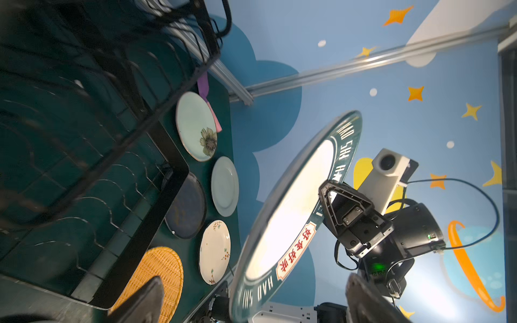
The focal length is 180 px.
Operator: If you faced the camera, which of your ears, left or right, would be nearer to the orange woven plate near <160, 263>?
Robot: right
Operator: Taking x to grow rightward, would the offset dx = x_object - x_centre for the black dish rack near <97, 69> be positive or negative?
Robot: negative
